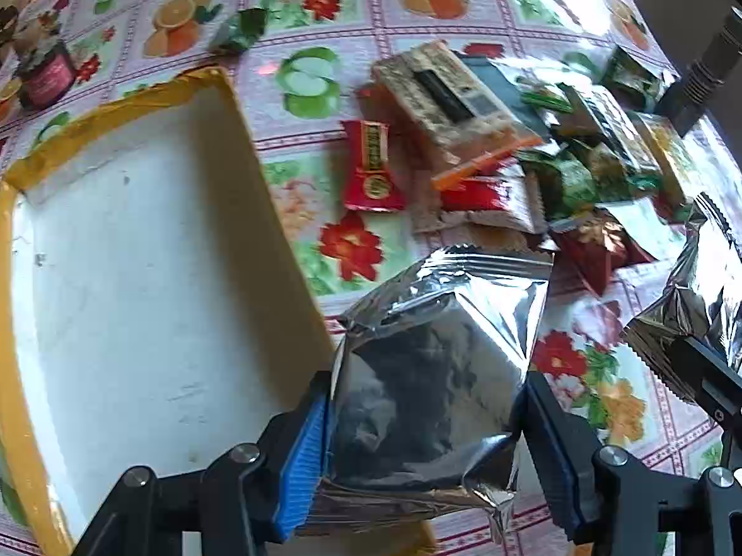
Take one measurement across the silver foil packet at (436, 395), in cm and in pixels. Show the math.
Actual span: about 4.9 cm
Opposite edges: (332, 379), (512, 407)
Apparent span = sqrt((512 - 332)^2 + (407 - 379)^2) = 182 px
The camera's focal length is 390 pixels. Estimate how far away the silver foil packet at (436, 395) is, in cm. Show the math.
Depth = focal length * actual span / apparent span = 390 * 4.9 / 182 = 10.5 cm
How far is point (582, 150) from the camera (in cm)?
22.8
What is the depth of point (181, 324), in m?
0.169
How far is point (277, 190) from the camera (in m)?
0.206
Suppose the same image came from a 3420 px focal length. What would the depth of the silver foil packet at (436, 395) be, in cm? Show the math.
Depth = focal length * actual span / apparent span = 3420 * 4.9 / 182 = 92.1 cm
